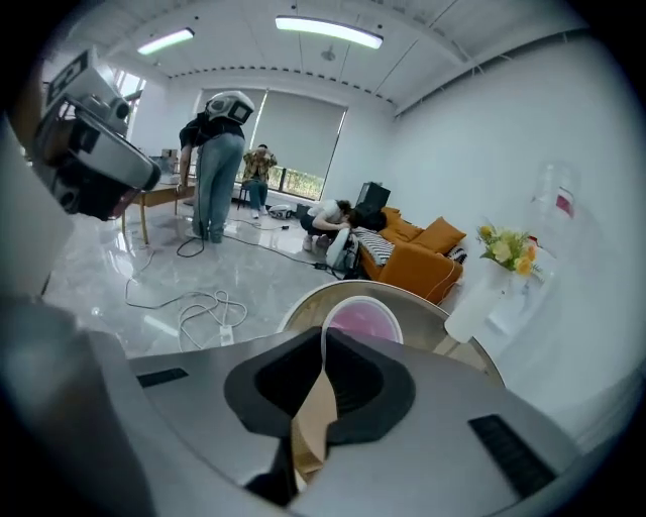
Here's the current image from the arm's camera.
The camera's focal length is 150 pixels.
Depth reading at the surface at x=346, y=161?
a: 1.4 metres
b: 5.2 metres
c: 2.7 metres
c
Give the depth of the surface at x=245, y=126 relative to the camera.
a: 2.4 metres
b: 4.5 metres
a
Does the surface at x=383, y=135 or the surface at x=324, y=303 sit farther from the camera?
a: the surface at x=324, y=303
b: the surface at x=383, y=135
b
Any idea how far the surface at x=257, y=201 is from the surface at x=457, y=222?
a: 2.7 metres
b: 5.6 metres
a
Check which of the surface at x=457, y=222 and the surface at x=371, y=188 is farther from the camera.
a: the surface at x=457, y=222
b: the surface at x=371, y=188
b
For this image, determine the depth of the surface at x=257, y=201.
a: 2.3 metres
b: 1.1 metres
a
